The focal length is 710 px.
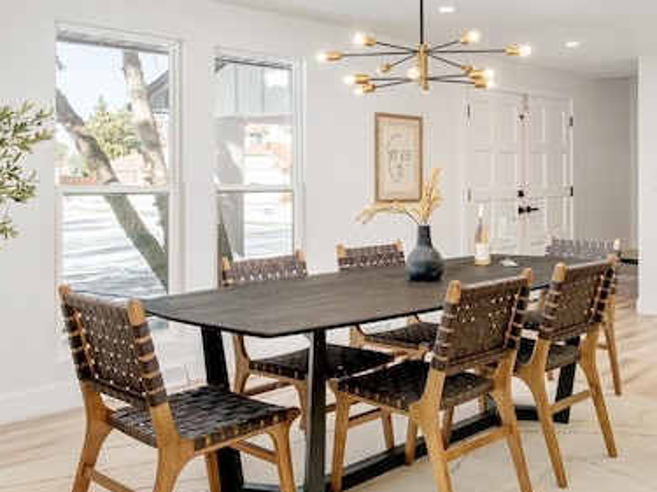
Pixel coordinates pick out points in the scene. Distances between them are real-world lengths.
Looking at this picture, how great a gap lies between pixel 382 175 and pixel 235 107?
1350mm

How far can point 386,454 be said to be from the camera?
3.02 metres

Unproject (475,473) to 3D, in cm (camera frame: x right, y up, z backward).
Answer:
(62, -95, -301)

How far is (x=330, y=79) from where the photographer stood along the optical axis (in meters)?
5.23

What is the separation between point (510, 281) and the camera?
242cm

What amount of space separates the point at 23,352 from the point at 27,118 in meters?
1.27

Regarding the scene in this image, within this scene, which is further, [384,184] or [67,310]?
[384,184]

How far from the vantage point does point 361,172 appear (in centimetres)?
545

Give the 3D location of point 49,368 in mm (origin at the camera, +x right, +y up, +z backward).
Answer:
(-1513, -663, -4042)

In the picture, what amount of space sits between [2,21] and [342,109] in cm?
238

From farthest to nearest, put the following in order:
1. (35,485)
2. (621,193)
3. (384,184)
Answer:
(621,193) → (384,184) → (35,485)

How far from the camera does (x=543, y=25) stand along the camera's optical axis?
5051mm

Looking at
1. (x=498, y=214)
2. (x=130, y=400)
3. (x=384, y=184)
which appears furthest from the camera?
(x=498, y=214)

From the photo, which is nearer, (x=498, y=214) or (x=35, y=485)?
(x=35, y=485)

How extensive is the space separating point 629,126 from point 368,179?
4.50 m

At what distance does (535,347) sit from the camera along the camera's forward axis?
2.91 m

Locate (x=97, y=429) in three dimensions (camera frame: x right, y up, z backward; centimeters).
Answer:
(-73, -58, -236)

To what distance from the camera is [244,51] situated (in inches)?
188

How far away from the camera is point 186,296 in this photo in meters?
2.89

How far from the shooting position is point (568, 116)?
755cm

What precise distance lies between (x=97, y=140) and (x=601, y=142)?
594cm

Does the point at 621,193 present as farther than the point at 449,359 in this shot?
Yes

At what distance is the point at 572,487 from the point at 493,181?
4.21 meters
